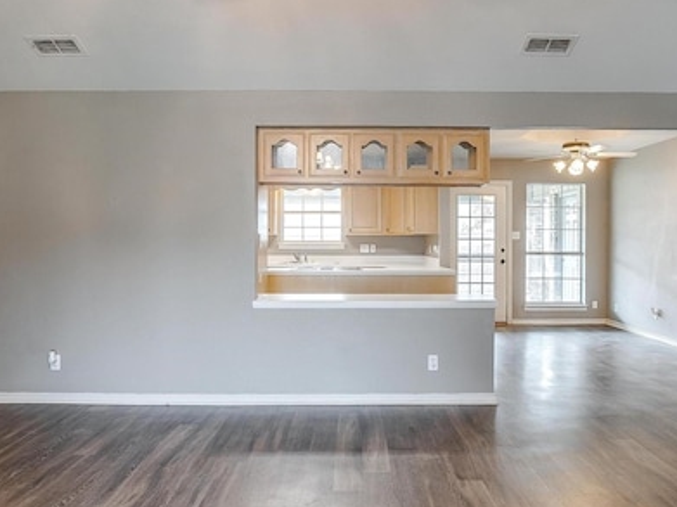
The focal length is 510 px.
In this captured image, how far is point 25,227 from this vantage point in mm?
3933

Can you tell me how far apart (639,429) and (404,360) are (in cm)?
166

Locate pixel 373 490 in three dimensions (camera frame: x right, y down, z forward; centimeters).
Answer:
(18, 123, 264)

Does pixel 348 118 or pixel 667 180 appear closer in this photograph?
pixel 348 118

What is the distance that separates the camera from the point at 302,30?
138 inches

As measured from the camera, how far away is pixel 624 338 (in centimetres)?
670

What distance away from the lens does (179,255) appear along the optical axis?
12.9ft

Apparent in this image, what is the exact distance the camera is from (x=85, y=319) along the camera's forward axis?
394 centimetres

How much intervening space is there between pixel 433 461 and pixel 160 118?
3.15 meters

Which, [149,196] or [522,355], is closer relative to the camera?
[149,196]

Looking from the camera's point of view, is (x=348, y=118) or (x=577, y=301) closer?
(x=348, y=118)

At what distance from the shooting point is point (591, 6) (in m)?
3.39

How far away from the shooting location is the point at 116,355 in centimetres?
394

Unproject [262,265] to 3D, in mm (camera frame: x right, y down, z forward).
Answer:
(-695, 110, 4570)

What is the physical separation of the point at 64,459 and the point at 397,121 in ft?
10.6

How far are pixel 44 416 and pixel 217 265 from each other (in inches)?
65.2

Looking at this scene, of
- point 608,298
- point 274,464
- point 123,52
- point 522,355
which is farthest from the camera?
point 608,298

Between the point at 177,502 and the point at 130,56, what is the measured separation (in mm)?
2996

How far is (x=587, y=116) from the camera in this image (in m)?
3.98

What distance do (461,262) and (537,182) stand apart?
5.60ft

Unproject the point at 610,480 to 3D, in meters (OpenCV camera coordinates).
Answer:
(1.48, 1.23, 2.81)

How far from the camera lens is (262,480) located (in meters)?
2.74

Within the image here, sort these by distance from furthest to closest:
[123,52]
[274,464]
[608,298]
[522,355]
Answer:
1. [608,298]
2. [522,355]
3. [123,52]
4. [274,464]
